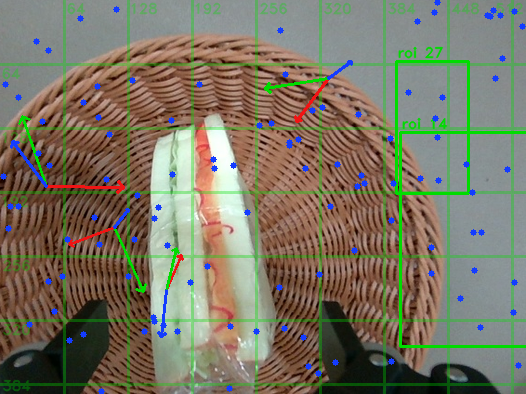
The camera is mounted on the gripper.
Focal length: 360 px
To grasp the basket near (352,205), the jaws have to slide right.
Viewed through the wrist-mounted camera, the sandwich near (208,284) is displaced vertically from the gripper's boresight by 1.3 cm up.
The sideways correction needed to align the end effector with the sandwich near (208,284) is 0.3 cm left.
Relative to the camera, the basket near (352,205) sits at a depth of 25.9 cm.
